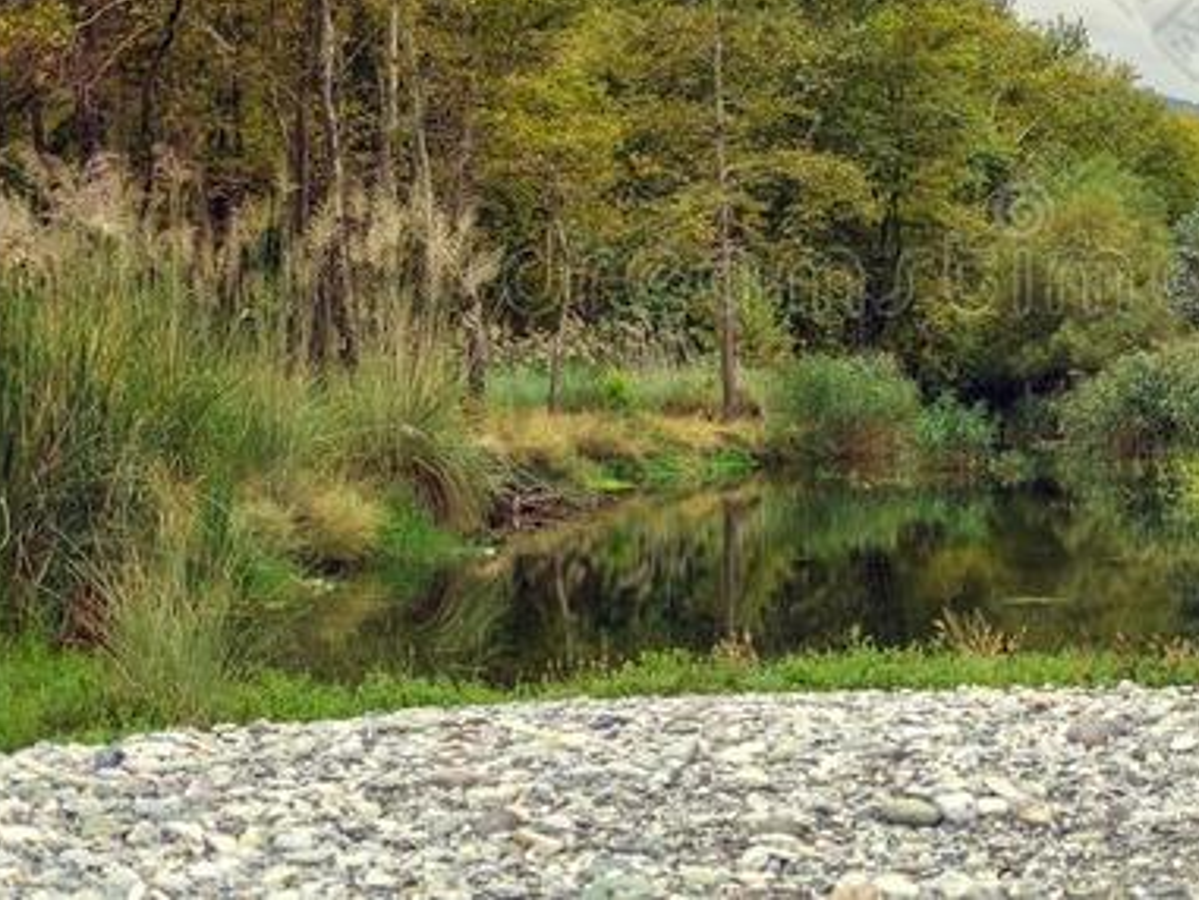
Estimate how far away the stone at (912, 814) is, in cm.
648.4
